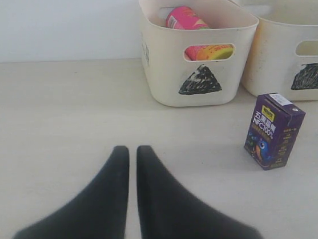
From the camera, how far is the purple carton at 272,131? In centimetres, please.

34.5cm

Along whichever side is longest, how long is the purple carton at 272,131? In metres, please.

0.094m

